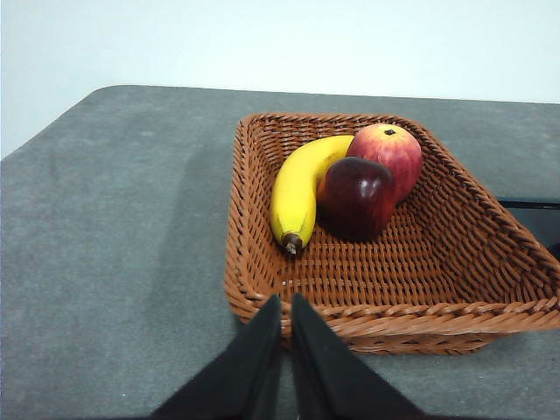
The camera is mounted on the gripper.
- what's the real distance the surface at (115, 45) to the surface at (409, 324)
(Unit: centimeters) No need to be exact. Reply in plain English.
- In the real scene, the surface at (115, 45) and the surface at (409, 324) are separated by 66 cm, point to point.
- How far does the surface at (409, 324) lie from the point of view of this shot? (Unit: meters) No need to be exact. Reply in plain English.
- In camera coordinates, the surface at (409, 324) has a depth of 0.19 m.
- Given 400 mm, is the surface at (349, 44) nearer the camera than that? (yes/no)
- no
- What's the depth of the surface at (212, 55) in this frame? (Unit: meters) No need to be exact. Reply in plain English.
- The surface at (212, 55) is at a depth of 0.67 m.
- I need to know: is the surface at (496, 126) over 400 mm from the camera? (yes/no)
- yes
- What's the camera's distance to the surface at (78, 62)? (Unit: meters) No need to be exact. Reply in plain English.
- The depth of the surface at (78, 62) is 0.67 m.
